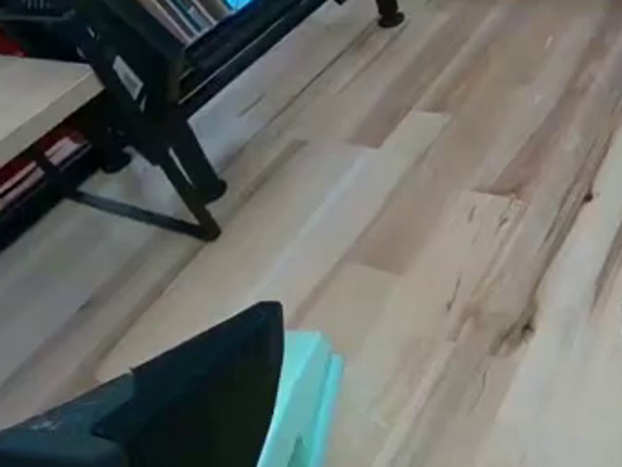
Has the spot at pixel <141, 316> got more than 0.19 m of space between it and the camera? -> yes
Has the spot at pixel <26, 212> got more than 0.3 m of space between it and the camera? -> yes
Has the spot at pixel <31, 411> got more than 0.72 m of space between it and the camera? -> no
